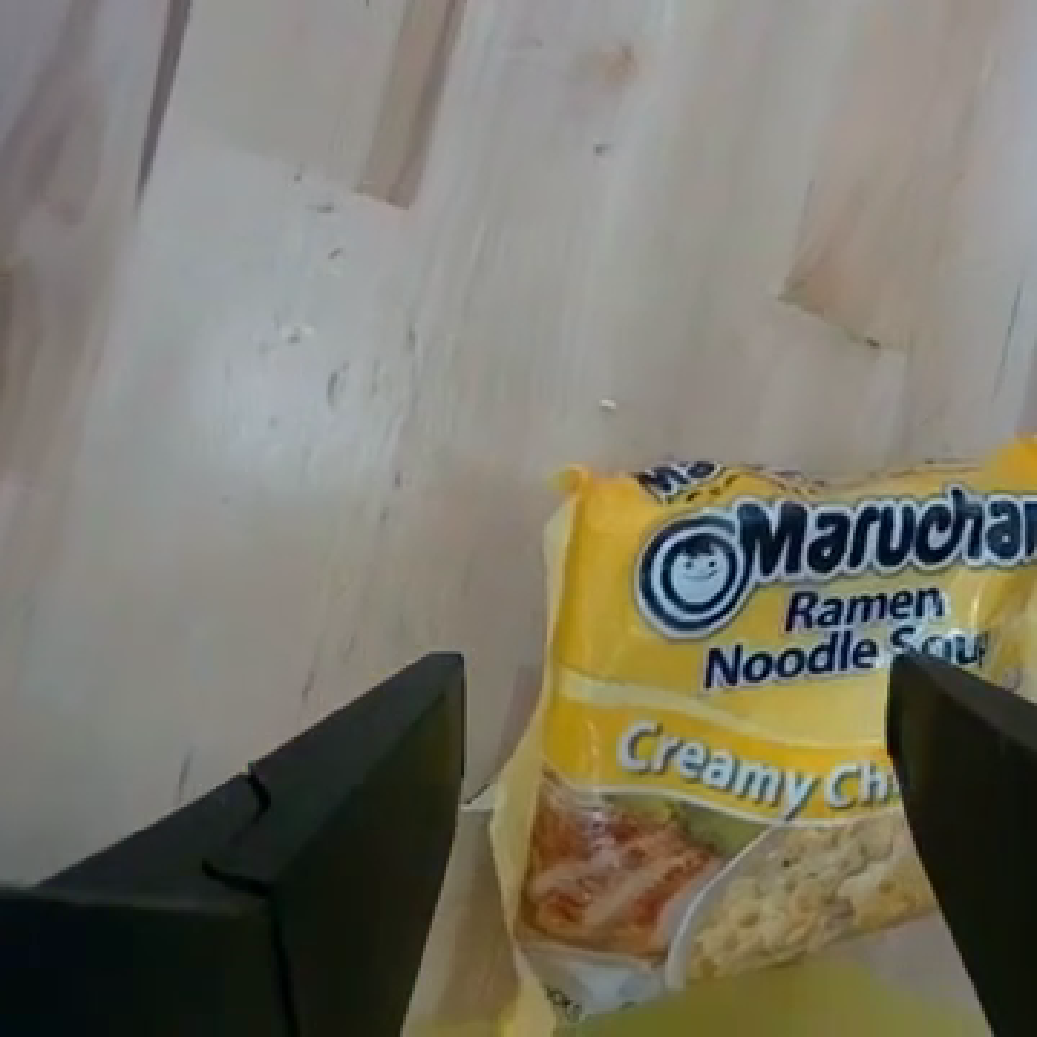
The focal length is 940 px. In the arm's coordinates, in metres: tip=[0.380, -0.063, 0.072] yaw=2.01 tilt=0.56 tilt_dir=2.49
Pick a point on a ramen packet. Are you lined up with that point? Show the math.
Ramen packet: pixel (807, 718)
Where the gripper would land: (443, 586)
Error right in the image ≈ 0.058 m
Error up in the image ≈ -0.024 m
Image right, in the arm's axes = (cos(yaw), sin(yaw)) = (cos(2.01), sin(2.01)) = (-0.425, 0.905)
Image up, in the arm's axes = (-sin(yaw), cos(yaw)) = (-0.905, -0.425)
Move = error right × image right + error up × image up = 0.058 × (-0.425, 0.905) + (-0.024) × (-0.905, -0.425) = (-0.003, 0.063) m
New position = tip + move = (0.380, -0.063) + (-0.003, 0.063) = (0.377, 0.000) m
Length of the move = √((-0.003)² + 0.063²) = 0.063 m
Lined up (within 0.02 m)? 0.063 ≥ 0.02, so no
